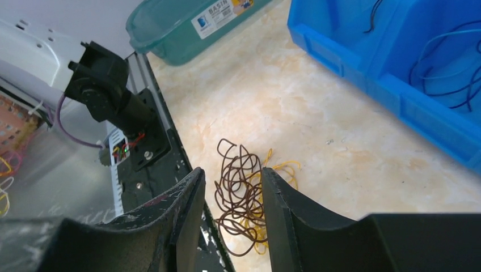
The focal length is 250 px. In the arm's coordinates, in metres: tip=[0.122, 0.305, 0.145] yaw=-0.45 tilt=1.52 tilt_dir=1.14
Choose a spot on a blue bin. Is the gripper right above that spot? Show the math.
Blue bin: at (373, 58)
Spot straight below the gripper: (290, 231)
Gap right in the picture ≈ 0.117 m
Gap up in the picture ≈ 0.125 m
Picture right, in the arm's axes = (cos(yaw), sin(yaw)) = (cos(-0.45), sin(-0.45)) = (0.900, -0.435)
Picture up, in the arm's axes = (-sin(yaw), cos(yaw)) = (0.435, 0.900)
Move = gap right · picture right + gap up · picture up = 0.117 · (0.900, -0.435) + 0.125 · (0.435, 0.900) = (0.160, 0.062) m
Goal = tip + move = (0.122, 0.305) + (0.160, 0.062) = (0.282, 0.367) m
Length of the move = √(0.160² + 0.062²) = 0.172 m
Lined up (within 0.02 m)? 0.172 ≥ 0.02, so no
